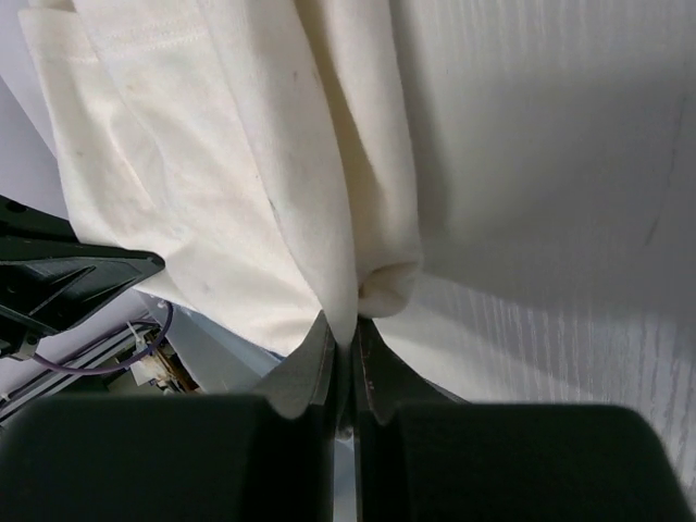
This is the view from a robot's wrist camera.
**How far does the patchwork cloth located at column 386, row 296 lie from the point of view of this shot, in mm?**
no patchwork cloth in view

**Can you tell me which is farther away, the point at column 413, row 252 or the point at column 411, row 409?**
point at column 413, row 252

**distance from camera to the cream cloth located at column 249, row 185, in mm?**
162

